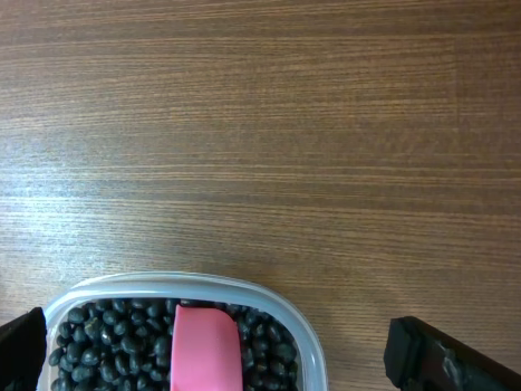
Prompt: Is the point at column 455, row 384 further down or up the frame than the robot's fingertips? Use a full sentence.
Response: In the frame, the point at column 455, row 384 appears further down.

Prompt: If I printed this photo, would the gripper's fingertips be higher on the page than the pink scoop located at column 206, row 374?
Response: Yes.

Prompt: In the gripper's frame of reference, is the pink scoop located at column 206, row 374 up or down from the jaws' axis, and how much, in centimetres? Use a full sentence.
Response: The up/down move of the end effector in its own frame that lines it up with the pink scoop located at column 206, row 374 is 8.0 cm down.

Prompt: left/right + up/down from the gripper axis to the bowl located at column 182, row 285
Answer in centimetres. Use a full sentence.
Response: Aligning the claw with the bowl located at column 182, row 285 in gripper coordinates takes 2.1 cm left and 4.8 cm down.

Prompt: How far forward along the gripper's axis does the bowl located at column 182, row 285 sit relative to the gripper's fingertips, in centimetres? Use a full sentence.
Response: Only counting the approach direction, the bowl located at column 182, row 285 is forward of the fingertip plane by 8.2 cm.

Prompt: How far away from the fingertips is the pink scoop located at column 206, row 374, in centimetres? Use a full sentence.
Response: From the fingertips, the distance to the pink scoop located at column 206, row 374 comes to 9.6 cm.

